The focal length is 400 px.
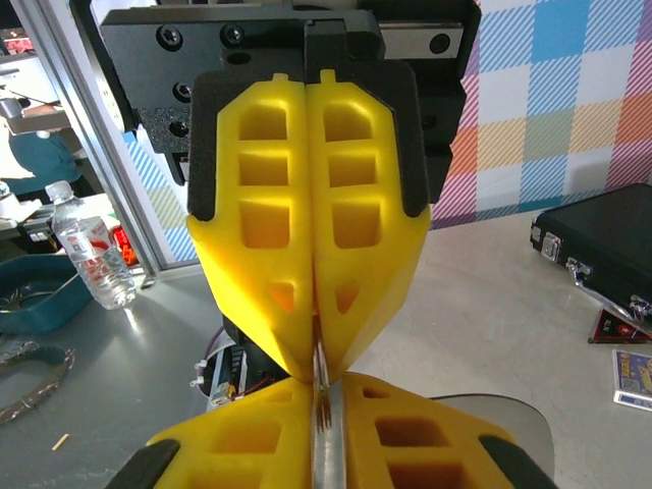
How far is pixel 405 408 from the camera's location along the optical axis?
7.3 centimetres

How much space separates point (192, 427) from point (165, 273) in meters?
0.766

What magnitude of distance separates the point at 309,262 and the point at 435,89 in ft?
0.259

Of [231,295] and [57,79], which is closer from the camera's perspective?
[231,295]

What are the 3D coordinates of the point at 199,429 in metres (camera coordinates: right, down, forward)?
(-0.021, 0.031, 0.068)

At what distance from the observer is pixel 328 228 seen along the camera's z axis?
80 mm

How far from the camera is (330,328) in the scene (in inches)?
3.00

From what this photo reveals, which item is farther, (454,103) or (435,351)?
(435,351)

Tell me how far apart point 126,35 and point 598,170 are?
2.968 feet

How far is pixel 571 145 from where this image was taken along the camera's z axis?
745 mm

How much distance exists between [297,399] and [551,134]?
0.817m

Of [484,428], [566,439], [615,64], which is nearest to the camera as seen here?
[484,428]

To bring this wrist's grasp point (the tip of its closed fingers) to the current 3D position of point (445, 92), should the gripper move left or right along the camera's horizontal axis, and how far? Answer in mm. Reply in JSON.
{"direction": "right", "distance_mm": 37}

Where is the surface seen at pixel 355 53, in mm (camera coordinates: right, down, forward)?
(9, -49, 101)

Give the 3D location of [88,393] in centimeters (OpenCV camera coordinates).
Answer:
(-31.7, 20.1, 53.9)

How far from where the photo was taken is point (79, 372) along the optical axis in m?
0.577

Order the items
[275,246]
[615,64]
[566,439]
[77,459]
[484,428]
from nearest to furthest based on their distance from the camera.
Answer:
[484,428]
[275,246]
[566,439]
[77,459]
[615,64]

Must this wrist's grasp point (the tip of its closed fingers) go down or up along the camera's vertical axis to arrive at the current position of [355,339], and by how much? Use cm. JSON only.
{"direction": "up", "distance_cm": 1.7}

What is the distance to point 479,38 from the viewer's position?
0.636 metres

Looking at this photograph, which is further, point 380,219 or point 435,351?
point 435,351

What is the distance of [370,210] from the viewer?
83 mm

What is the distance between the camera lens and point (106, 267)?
2.184ft

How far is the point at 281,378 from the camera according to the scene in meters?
0.493

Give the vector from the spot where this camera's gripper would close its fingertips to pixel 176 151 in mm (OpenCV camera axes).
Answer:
(-49, -66, 38)

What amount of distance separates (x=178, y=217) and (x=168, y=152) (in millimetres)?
665

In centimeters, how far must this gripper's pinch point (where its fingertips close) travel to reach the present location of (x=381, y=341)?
45.4
